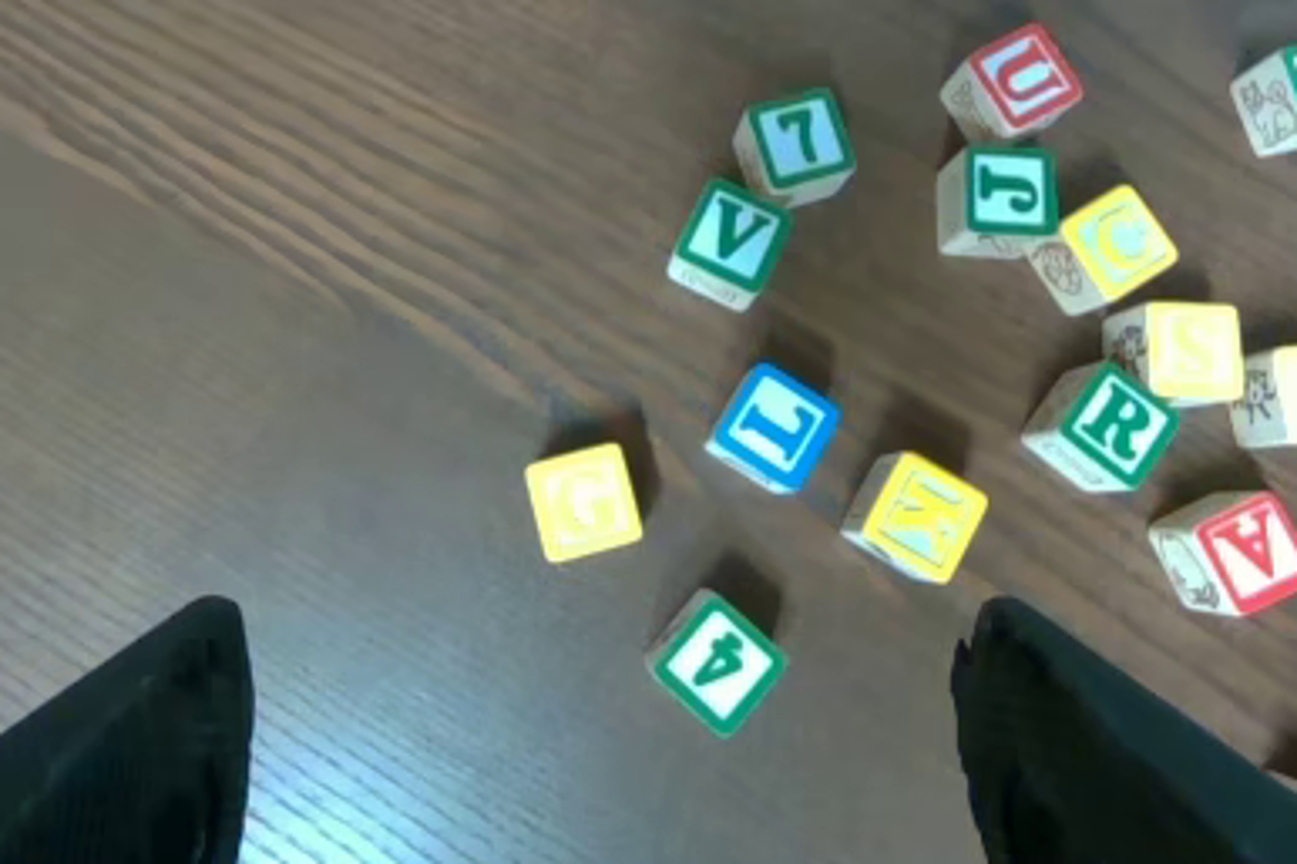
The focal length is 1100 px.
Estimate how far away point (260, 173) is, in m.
0.382
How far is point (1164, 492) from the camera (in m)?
0.364
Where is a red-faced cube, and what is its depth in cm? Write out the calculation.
Position in the image: (1009, 92)
Opposite edges: (960, 123), (1060, 56)
Size in the image = √((1060 − 960)² + (123 − 56)²) = 120 px
Real size ≈ 3.8 cm
Depth = focal length × real size / size in the image = 1100 × 3.8 / 120 = 34.8 cm
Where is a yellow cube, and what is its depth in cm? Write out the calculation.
Position in the image: (582, 505)
Opposite edges: (571, 456), (597, 554)
Size in the image = √((597 − 571)² + (554 − 456)²) = 101 px
Real size ≈ 3.0 cm
Depth = focal length × real size / size in the image = 1100 × 3.0 / 101 = 32.7 cm
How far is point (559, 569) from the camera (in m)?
0.355
